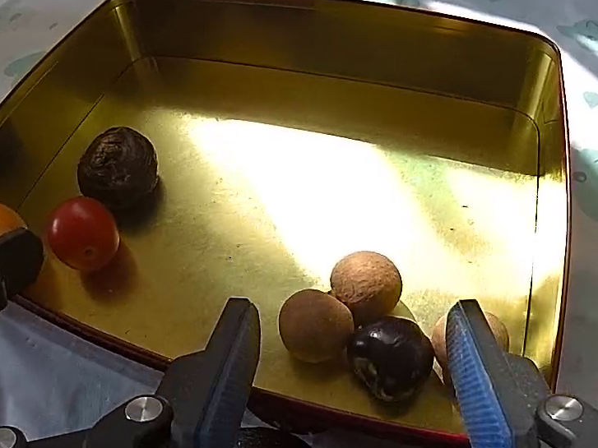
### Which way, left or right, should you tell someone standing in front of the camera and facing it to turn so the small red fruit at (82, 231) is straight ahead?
right

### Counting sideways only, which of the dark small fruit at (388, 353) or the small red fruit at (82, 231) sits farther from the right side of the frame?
the small red fruit

